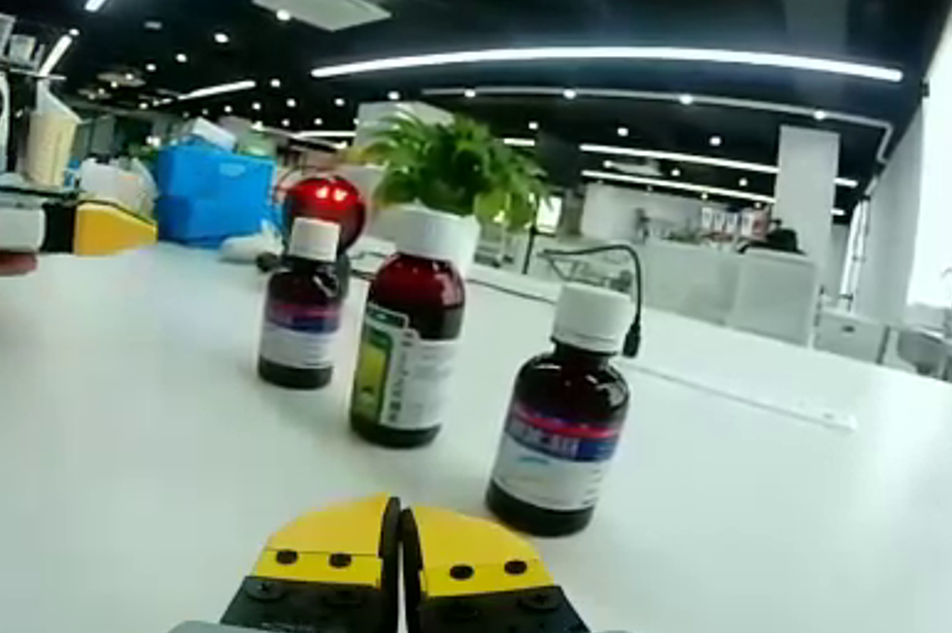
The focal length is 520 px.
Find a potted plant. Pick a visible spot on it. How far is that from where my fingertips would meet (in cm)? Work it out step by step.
Where the fingertips would meet: pixel (460, 464), depth ≈ 12.8 cm
Potted plant: pixel (453, 166), depth ≈ 96.0 cm
Ahead = object depth − fingertip depth = 96.0 − 12.8 = 83.2 cm
Right of the fingertips ≈ 5.7 cm
Down from the fingertips ≈ -21.2 cm
Straight-line distance = √(ahead² + right² + down²) = √(83.2² + 5.7² + (-21.2)²) = 86.0 cm
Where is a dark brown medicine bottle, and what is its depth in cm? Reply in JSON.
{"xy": [569, 401], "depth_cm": 18.1}
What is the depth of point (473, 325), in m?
0.592
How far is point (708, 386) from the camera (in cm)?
44.1
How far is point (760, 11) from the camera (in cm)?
282.1
